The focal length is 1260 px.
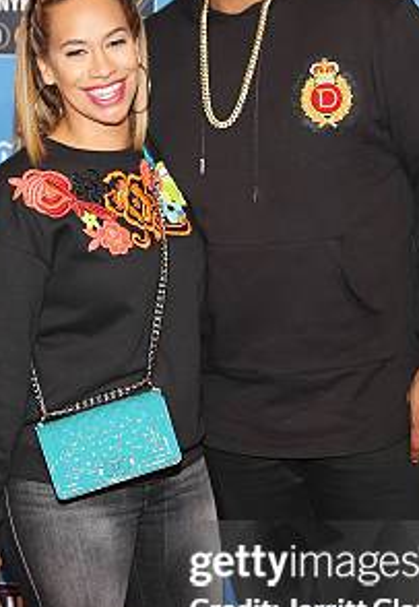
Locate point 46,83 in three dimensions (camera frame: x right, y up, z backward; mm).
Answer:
(-256, 344, -2015)

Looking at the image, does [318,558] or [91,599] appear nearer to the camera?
[91,599]

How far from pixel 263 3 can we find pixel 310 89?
20 cm

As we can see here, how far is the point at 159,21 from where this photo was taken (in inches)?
94.2

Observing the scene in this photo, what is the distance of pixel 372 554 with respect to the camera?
2239 mm

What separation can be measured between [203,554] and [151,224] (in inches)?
22.0

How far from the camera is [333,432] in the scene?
7.17 ft

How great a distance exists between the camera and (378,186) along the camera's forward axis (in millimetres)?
2204

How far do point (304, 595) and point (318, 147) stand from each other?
0.85 meters

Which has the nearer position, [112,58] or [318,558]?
[112,58]

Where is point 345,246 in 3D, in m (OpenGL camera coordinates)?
(0.23, 0.10, -2.17)

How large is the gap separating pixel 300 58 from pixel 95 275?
573mm

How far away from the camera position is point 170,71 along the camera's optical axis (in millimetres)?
2306

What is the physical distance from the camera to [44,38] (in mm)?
1991

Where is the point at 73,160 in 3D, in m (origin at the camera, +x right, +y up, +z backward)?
(-0.21, 0.22, -1.97)

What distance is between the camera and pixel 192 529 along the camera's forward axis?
209 cm

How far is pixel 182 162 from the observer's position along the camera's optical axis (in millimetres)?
2234

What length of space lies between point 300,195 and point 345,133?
0.43ft

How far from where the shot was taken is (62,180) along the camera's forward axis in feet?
6.33

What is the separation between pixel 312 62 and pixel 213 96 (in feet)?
0.61
